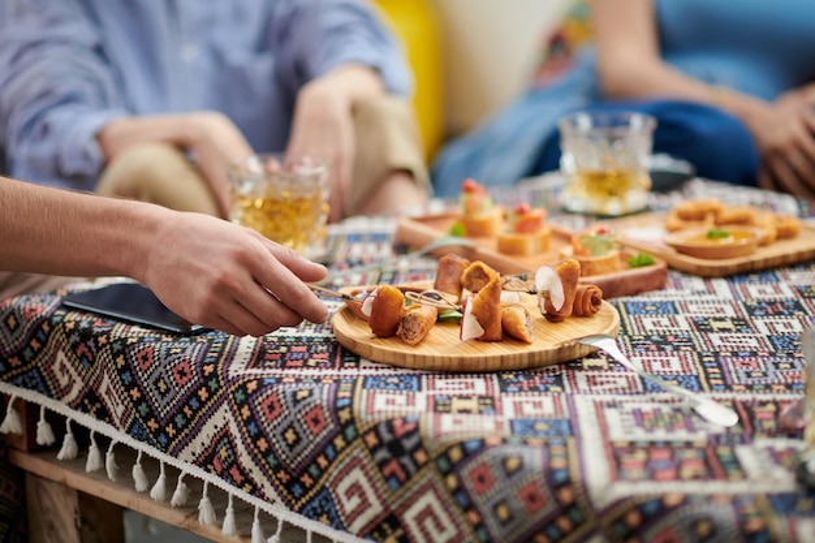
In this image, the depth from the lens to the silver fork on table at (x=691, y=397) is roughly 4.6 ft.
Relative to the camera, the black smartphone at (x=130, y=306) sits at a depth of 5.5 ft.
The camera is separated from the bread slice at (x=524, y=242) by 6.1 ft.
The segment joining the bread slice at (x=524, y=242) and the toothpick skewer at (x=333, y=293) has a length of 1.1 ft.
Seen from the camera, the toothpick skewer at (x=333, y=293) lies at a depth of 5.2 ft.
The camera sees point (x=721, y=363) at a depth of 4.9 ft.
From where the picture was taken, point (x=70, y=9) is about 8.6 ft away.
